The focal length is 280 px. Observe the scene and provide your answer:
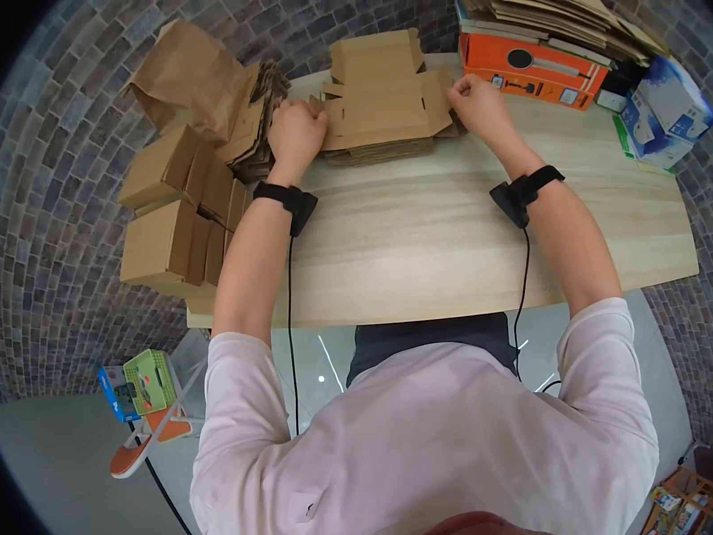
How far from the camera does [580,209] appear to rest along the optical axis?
0.242 metres

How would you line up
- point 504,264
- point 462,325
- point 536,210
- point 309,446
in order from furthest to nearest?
point 462,325 → point 504,264 → point 536,210 → point 309,446

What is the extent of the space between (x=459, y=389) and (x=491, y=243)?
9.12 inches

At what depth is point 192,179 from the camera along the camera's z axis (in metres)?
0.332

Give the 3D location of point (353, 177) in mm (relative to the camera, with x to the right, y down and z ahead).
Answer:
(-7, -160, 469)

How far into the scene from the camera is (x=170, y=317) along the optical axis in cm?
117.2

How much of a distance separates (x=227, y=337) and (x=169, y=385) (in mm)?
909

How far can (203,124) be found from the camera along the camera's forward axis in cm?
38.9

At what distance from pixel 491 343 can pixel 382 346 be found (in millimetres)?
218

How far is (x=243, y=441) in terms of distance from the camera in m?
0.202

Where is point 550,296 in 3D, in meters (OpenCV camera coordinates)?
(0.296, 0.043, 0.343)

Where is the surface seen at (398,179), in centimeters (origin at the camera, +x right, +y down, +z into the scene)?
(7.1, -15.2, 45.4)

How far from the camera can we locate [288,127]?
14.02 inches

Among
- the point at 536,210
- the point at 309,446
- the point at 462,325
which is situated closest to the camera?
the point at 309,446

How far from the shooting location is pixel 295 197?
0.367 metres

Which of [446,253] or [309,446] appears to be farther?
[446,253]

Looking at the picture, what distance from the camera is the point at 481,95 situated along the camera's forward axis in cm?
28.2

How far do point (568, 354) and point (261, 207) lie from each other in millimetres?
414

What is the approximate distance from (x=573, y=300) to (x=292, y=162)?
406mm

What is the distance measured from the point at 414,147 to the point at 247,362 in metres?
0.406

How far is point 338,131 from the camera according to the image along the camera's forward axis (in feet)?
1.430
